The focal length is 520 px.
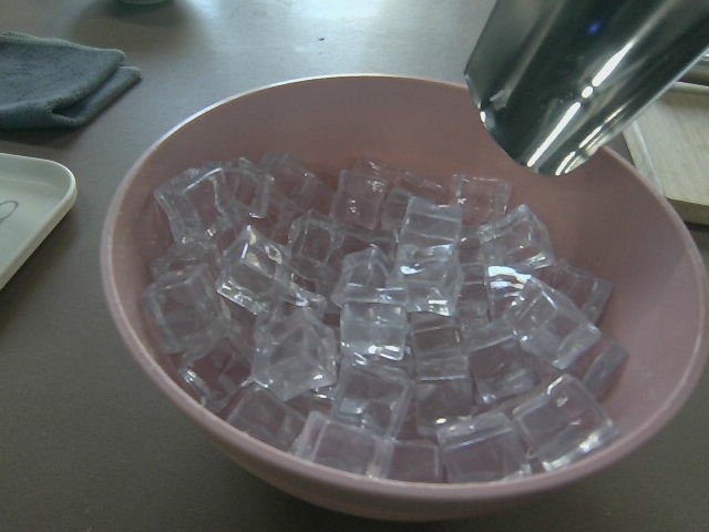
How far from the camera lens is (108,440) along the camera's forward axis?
0.215 metres

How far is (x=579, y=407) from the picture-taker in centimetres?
16.1

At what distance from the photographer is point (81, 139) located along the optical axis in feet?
1.193

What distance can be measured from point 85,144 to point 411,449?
12.38 inches

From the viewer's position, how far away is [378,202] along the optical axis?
0.794 feet

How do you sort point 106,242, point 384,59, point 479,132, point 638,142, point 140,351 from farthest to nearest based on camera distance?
point 384,59
point 638,142
point 479,132
point 106,242
point 140,351

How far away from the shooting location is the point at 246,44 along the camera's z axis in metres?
0.487

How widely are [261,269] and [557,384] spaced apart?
0.367ft

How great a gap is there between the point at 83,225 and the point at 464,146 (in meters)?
0.222

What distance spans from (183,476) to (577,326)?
0.164 m

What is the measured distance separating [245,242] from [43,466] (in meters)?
0.122

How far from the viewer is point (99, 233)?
300 millimetres

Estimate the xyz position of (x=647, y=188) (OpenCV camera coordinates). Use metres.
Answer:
(0.120, -0.033, 0.211)

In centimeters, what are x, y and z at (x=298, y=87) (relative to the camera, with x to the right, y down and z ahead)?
(-2.7, -8.5, 24.2)

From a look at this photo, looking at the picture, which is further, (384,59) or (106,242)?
(384,59)

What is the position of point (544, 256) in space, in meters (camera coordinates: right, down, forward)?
(0.082, -0.005, 0.224)

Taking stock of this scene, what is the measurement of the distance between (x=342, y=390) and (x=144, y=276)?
0.082 m

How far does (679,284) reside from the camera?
0.180 m

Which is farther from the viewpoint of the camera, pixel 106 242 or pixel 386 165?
pixel 386 165

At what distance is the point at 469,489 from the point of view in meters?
0.113

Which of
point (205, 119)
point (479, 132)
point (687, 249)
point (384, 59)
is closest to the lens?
point (687, 249)

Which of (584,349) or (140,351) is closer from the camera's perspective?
(140,351)

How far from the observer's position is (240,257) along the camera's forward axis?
194mm
